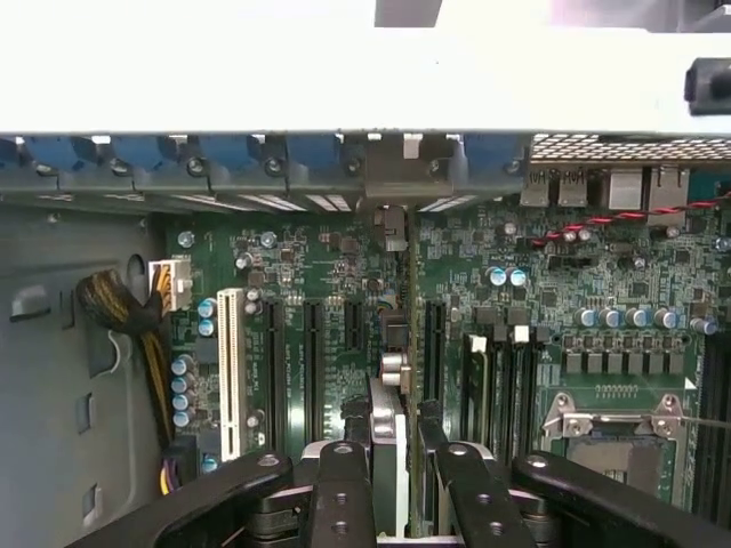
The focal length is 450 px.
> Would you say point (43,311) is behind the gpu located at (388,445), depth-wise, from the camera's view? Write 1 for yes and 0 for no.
1
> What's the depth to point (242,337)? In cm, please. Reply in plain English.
The estimated depth of point (242,337) from the camera is 22.6 cm.
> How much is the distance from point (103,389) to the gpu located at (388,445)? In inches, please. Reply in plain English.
The straight-line distance between point (103,389) and the gpu located at (388,445) is 5.1 in.
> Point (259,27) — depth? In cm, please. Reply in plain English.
In this image, the depth of point (259,27) is roughly 7.2 cm.
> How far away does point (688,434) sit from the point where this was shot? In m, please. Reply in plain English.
Point (688,434) sits 0.232 m from the camera.
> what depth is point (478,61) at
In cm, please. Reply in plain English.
The z-distance from the camera to point (478,61) is 7.3 cm.
